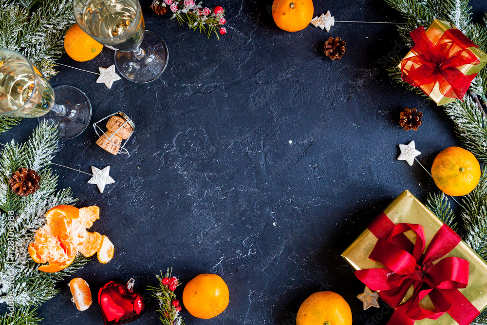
If I'm looking through this camera, how far away is the peeled tangerine near (x=68, y=238), in mm? Use a full sentence.
Seen from the camera, the peeled tangerine near (x=68, y=238) lies at a depth of 481 millimeters.
How far do you reckon the whole tangerine near (x=456, y=171) is from the pine cone near (x=25, y=181), in mm? Use a full sentence.
In the real scene, the whole tangerine near (x=456, y=171) and the pine cone near (x=25, y=181) are separated by 511 millimeters, point to point.
I need to know: is the whole tangerine near (x=456, y=171) over 300 millimeters from the camera?
yes
Estimate depth: the spot at (x=375, y=230). [mm] Use a full sentence.
Measured from the camera, the spot at (x=375, y=230) is 491 millimeters away.
